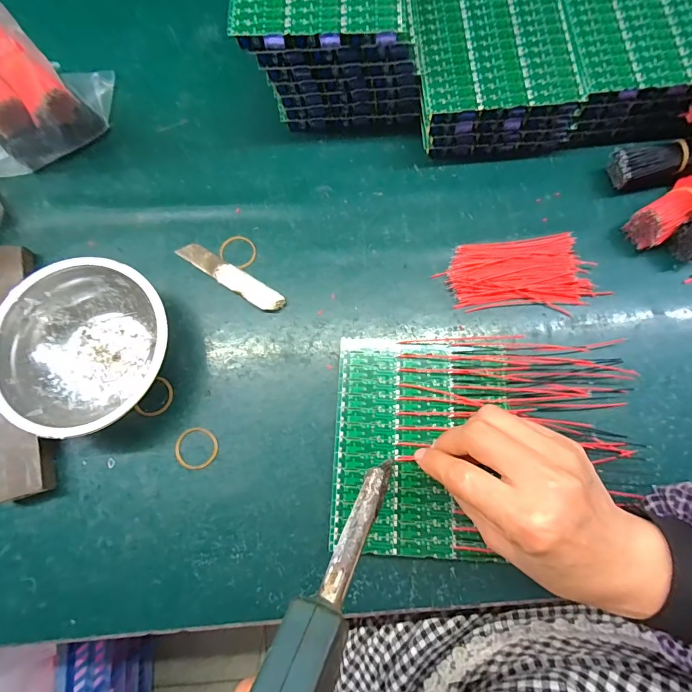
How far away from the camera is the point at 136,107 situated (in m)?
0.373

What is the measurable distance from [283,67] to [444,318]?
0.233 meters

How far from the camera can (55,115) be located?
32.6 centimetres

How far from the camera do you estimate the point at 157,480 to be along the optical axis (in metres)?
0.293

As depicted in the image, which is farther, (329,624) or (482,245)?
(482,245)

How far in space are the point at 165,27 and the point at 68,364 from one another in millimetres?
345

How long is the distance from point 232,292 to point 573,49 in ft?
1.111

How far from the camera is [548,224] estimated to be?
0.339 m

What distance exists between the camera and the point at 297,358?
1.035 ft

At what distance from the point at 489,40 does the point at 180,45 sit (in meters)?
0.291

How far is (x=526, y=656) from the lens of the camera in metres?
0.291

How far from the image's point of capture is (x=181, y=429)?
304 mm

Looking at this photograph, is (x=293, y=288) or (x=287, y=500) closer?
(x=287, y=500)

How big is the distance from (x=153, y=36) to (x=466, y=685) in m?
0.639

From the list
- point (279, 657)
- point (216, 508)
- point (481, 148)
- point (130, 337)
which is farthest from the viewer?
point (481, 148)

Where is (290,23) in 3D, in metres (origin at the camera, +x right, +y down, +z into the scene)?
(-0.040, -0.228, 0.280)

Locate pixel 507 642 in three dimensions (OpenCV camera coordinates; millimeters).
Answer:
(127, 233, 310)

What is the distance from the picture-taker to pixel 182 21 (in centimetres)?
39.5

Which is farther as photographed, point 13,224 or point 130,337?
point 13,224

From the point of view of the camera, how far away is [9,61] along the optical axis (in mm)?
293

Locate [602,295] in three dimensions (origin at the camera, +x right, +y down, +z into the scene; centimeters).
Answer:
(20.8, -4.1, 32.0)

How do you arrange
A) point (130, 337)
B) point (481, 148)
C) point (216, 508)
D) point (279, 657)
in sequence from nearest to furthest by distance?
point (279, 657) < point (216, 508) < point (130, 337) < point (481, 148)

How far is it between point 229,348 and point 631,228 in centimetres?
34.4
